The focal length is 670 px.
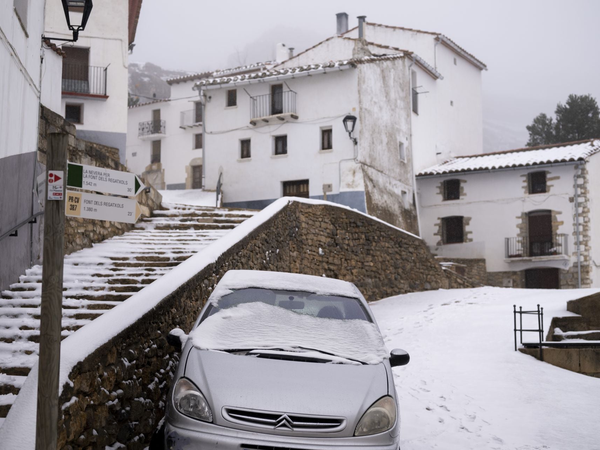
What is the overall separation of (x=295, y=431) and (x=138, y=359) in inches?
91.2

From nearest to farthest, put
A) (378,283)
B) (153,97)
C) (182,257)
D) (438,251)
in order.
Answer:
(182,257), (378,283), (438,251), (153,97)

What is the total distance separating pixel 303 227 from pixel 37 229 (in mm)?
6727

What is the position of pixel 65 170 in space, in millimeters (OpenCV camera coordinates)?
(-1396, -324, 3998)

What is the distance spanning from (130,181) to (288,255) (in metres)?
9.39

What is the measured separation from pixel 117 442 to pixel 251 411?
174cm

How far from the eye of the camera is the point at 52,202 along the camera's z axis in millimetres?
3931

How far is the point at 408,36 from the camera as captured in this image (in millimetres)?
31552

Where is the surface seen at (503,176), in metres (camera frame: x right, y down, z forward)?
(8.63, -2.05, 28.69)

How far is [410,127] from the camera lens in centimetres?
2848

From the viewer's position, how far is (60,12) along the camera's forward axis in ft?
77.5

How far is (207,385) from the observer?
174 inches

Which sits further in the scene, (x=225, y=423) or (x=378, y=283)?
(x=378, y=283)

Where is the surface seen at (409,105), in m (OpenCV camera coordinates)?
(4.57, -4.97, 28.14)

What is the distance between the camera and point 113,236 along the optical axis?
11.8m

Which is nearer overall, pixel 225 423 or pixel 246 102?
pixel 225 423

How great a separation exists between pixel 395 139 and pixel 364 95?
2.97m

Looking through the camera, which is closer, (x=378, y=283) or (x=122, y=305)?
(x=122, y=305)

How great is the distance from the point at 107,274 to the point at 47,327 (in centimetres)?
531

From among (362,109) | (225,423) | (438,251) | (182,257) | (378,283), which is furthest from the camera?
(438,251)

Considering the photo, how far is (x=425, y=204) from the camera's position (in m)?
30.0

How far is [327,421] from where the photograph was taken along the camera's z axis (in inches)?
171

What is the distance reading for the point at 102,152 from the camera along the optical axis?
38.7 feet
